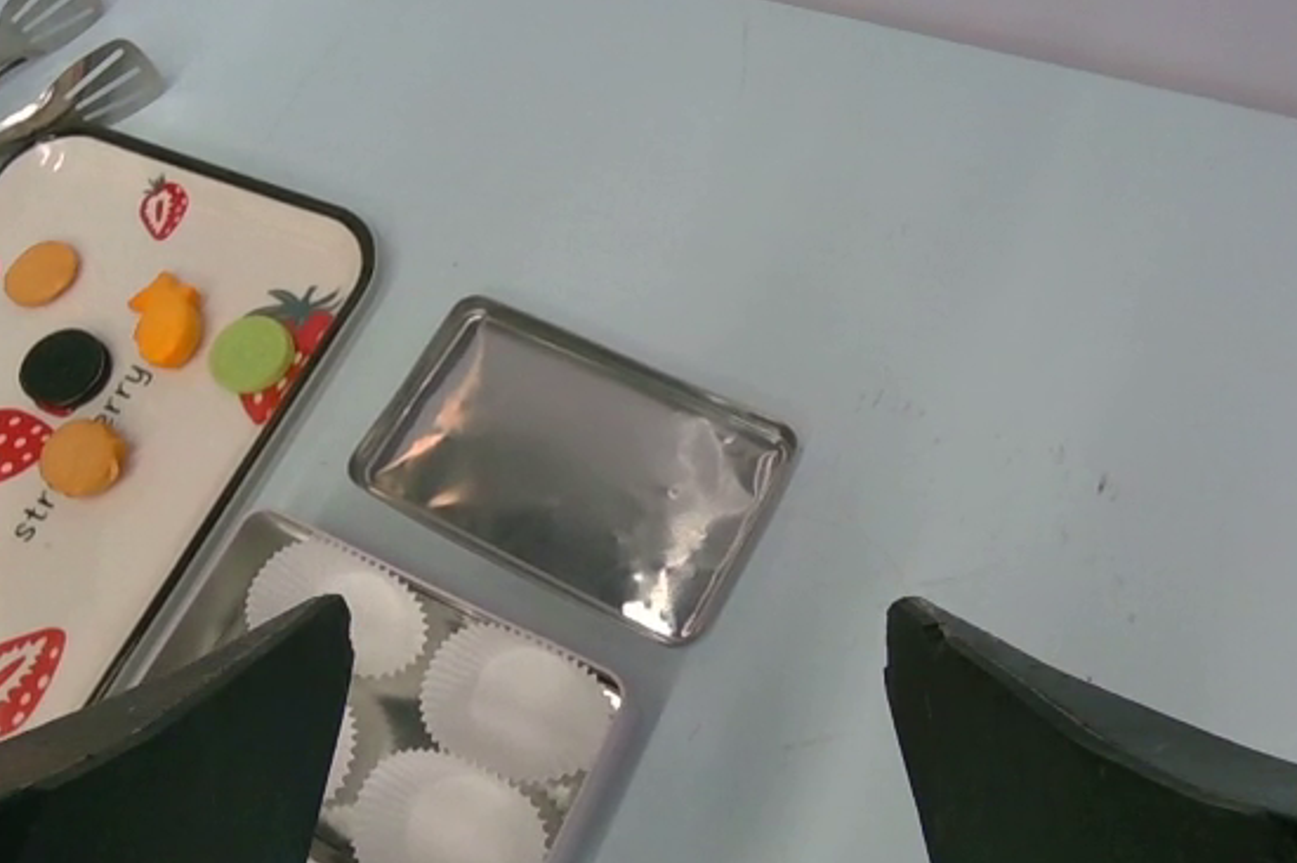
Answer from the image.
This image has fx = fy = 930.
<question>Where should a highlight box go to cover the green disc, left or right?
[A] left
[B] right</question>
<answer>A</answer>
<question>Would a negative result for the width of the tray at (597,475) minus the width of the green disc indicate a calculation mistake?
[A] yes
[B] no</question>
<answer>A</answer>
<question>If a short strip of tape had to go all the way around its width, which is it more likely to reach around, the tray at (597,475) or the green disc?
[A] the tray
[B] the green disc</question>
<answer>B</answer>
